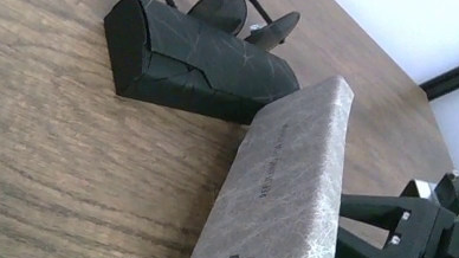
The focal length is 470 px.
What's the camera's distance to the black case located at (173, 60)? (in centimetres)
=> 26.0
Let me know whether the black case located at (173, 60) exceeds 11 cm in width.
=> no
